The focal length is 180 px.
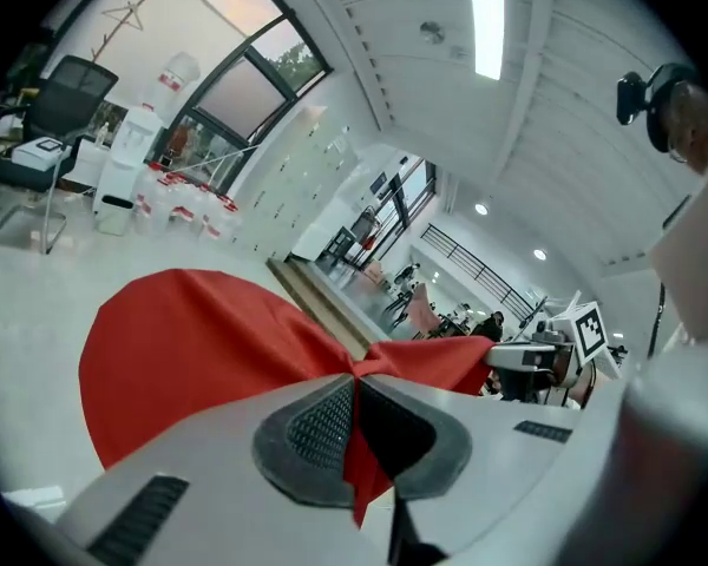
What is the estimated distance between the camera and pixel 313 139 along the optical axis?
1.490m

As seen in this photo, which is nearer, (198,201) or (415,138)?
(198,201)

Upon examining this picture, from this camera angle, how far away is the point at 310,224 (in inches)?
89.50

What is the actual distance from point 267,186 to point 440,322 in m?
2.856

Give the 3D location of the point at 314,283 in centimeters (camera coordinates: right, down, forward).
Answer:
(-50.7, 0.7, 223.8)

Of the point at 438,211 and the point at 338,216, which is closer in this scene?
the point at 338,216

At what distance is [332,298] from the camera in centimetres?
220.9

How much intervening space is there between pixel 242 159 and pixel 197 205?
872 millimetres

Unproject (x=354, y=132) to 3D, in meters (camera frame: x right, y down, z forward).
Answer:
(0.010, -2.187, 2.141)

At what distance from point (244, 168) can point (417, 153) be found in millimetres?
2321

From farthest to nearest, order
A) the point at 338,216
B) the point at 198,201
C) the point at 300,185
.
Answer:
the point at 338,216 → the point at 300,185 → the point at 198,201

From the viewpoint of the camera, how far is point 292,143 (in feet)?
4.680

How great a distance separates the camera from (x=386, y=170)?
3172 mm

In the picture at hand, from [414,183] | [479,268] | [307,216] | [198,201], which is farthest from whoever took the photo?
[479,268]

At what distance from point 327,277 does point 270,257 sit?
827 millimetres

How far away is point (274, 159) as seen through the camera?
1476 millimetres

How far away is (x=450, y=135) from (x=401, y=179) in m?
2.467

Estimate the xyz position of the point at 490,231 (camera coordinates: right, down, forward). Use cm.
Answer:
(492.9, -189.5, 540.7)

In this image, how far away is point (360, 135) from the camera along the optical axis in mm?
2234

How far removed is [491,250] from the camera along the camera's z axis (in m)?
5.402

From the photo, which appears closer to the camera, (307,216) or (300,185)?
(300,185)

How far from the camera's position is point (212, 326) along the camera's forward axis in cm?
22.9

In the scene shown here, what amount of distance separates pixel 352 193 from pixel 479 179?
2.025m
